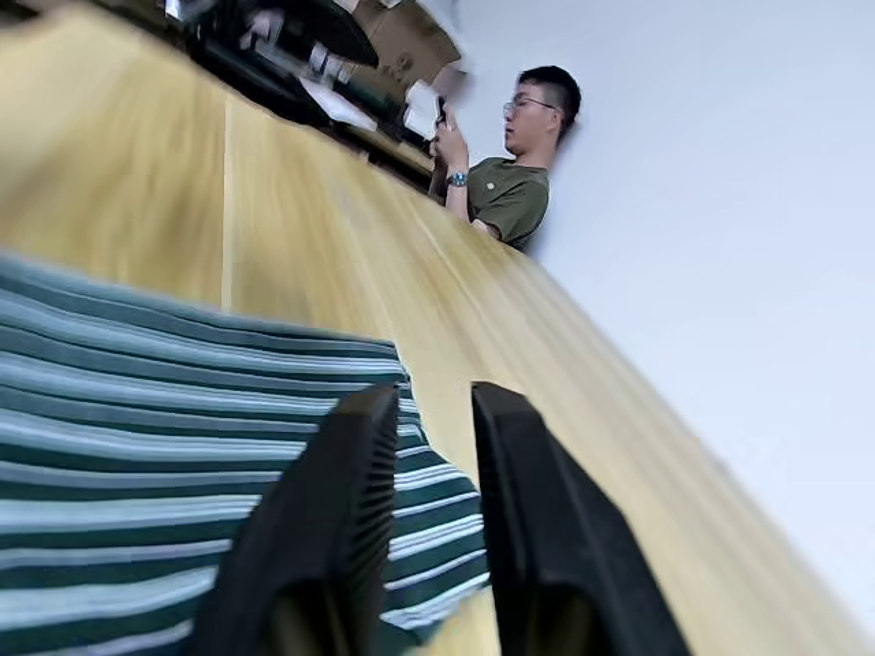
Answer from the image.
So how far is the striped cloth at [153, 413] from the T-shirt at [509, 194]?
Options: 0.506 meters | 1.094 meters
1.094 meters
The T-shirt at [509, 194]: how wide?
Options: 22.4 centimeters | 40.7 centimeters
22.4 centimeters
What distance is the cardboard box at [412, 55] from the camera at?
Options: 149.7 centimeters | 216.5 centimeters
149.7 centimeters
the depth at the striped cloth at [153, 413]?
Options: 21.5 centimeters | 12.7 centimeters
21.5 centimeters
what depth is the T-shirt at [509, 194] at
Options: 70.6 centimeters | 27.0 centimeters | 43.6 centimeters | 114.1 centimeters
114.1 centimeters
